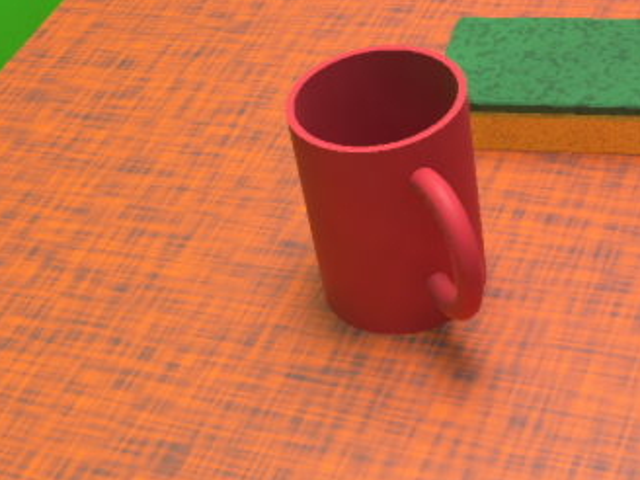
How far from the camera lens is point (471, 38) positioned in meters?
0.688

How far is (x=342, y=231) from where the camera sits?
55.7 cm

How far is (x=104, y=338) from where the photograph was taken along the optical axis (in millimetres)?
610

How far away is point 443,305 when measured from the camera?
0.556 metres

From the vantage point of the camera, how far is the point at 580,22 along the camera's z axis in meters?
0.684

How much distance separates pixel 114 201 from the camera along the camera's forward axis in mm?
682

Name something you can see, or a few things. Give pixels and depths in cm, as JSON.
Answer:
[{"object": "sponge", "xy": [570, 82], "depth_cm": 64.9}, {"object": "mug", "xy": [391, 188], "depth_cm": 53.7}]
